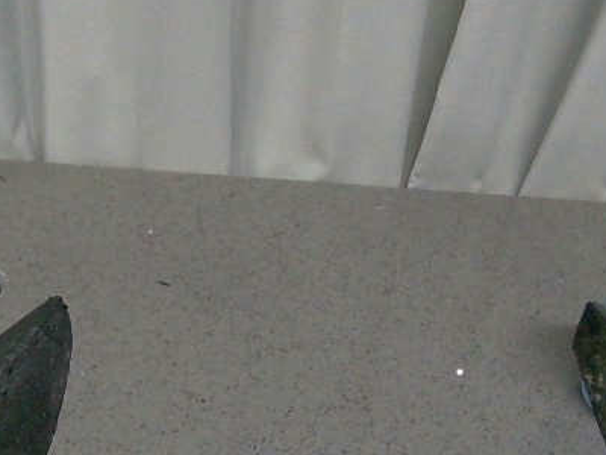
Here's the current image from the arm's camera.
Point (x=258, y=102) closer than point (x=381, y=426)? Answer yes or no. no
Point (x=593, y=251) is how far from the camera? 62cm
Looking at this photo, what's the depth of point (x=602, y=396)? 10cm
